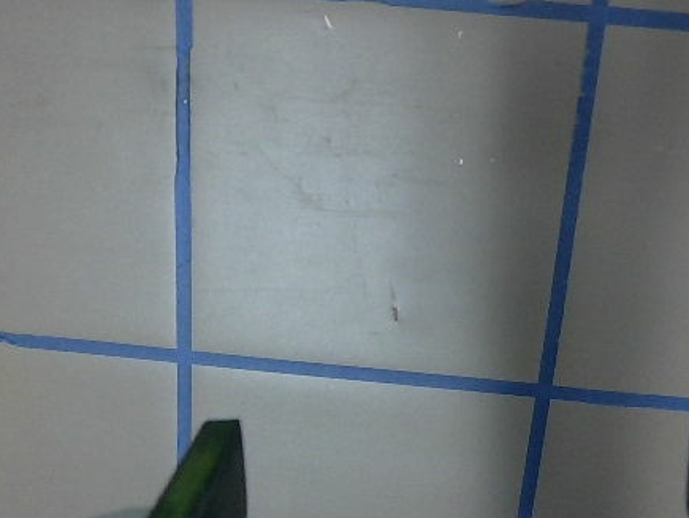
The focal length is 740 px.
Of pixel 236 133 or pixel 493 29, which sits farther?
pixel 236 133

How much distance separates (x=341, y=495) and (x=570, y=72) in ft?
1.050

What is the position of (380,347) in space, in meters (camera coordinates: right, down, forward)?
(0.024, 0.058, 0.485)

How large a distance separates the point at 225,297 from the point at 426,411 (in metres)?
0.152

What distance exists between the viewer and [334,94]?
0.441m

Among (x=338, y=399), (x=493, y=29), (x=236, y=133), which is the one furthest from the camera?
(x=338, y=399)

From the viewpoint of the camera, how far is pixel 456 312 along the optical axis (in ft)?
1.546

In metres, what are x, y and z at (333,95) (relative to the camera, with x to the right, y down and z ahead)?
(-0.006, -0.097, 0.442)

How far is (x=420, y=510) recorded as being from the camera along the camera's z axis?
0.516 meters

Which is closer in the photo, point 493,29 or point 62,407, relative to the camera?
point 493,29

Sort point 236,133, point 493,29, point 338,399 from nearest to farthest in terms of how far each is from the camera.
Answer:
point 493,29
point 236,133
point 338,399

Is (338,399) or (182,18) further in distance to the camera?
(338,399)

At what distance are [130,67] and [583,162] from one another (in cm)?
27.6

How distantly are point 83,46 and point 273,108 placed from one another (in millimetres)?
117

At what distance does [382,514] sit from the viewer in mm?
521

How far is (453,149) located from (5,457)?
1.244 ft

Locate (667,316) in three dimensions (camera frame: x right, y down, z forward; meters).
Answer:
(0.204, 0.036, 0.454)

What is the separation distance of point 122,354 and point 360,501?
0.625 feet

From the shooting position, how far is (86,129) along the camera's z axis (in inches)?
18.38

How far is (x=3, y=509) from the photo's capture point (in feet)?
1.829

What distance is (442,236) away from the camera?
45.8 centimetres

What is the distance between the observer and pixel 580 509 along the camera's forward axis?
50.1 cm

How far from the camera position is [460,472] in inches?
19.85
